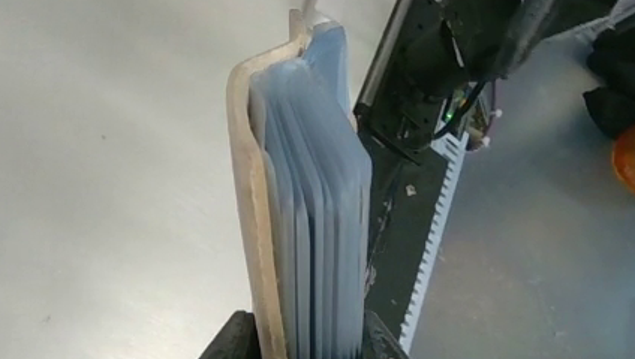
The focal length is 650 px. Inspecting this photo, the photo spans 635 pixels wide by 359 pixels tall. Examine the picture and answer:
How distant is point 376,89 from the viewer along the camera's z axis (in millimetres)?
628

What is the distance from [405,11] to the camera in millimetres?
686

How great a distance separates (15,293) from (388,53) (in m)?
0.41

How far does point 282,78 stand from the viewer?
11.3 cm

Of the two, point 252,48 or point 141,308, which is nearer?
point 141,308

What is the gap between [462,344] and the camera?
58.9cm

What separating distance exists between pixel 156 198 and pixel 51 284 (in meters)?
0.10

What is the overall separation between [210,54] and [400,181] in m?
0.21

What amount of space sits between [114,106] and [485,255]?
1.246 ft

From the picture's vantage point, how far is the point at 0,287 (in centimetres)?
39.3

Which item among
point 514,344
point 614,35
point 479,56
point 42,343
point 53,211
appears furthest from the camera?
point 614,35

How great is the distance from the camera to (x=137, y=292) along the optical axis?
1.439ft

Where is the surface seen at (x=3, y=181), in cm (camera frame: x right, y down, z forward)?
(-20.1, 0.2, 41.5)

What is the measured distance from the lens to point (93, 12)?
1.611 ft

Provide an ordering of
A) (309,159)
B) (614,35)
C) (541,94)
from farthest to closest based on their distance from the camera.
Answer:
(614,35) → (541,94) → (309,159)

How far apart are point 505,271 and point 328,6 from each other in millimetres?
313

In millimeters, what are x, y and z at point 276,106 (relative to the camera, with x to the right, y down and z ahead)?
(-7, -12, 109)

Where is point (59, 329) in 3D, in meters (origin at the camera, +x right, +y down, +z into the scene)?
(-0.164, 0.096, 0.403)

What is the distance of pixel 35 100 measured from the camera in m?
0.44

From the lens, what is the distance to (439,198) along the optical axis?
0.63 meters

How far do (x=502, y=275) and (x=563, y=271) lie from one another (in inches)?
3.99

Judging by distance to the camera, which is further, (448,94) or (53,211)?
(448,94)
